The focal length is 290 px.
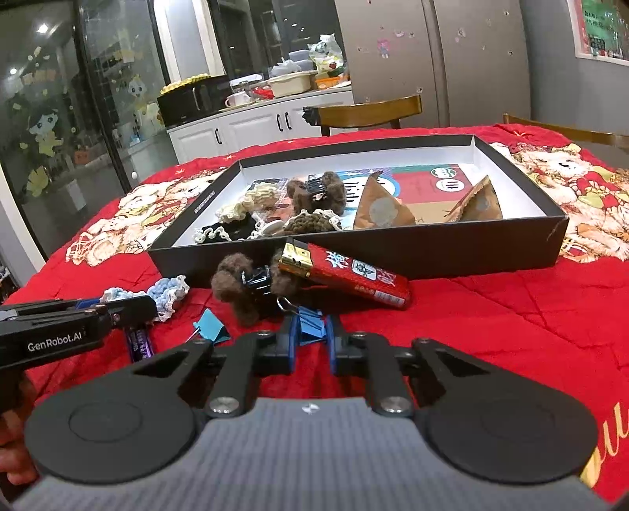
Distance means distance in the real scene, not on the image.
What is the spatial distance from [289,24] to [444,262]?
2.26m

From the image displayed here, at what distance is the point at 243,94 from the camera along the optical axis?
5.755 ft

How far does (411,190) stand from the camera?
0.930 feet

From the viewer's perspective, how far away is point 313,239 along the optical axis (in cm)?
18.0

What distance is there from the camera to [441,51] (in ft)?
3.29

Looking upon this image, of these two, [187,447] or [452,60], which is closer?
[187,447]

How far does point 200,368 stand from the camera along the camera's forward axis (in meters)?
0.07

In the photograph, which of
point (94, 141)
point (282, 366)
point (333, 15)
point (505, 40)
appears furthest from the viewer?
point (333, 15)

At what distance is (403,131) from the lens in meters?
0.52

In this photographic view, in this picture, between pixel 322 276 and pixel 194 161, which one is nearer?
pixel 322 276

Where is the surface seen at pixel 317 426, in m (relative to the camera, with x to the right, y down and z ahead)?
(0.001, 0.035, 0.050)

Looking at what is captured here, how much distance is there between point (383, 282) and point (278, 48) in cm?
227.4

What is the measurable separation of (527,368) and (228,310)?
0.628 feet

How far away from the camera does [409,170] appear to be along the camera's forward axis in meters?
0.32

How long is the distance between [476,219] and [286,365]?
16.8cm

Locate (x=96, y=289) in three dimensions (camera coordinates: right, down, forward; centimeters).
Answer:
(-23.8, 4.4, 26.0)

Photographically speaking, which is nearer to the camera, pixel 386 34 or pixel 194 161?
pixel 194 161

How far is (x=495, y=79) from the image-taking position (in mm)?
997

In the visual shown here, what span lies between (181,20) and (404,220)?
2599 mm

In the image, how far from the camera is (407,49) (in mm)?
1038

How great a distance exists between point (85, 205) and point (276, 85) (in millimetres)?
1403

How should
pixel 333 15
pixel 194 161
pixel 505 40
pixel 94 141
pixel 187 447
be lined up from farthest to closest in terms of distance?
1. pixel 333 15
2. pixel 94 141
3. pixel 505 40
4. pixel 194 161
5. pixel 187 447

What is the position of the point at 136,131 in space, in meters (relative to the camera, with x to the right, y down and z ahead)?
(-1.250, -0.842, 1.701)
